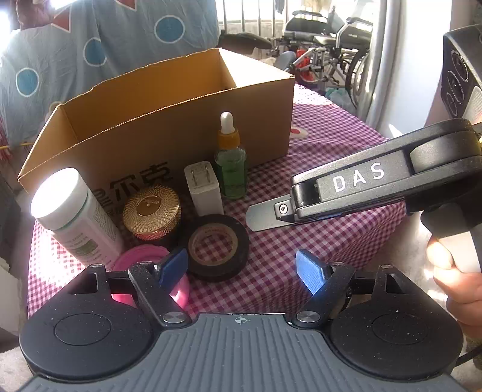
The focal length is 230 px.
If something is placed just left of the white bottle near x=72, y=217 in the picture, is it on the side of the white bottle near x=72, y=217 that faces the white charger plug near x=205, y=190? no
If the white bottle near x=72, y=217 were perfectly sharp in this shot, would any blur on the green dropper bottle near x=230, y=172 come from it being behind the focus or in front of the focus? behind the focus
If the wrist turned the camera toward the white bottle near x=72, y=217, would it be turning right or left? left
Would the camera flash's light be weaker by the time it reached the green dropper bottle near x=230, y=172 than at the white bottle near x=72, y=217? yes
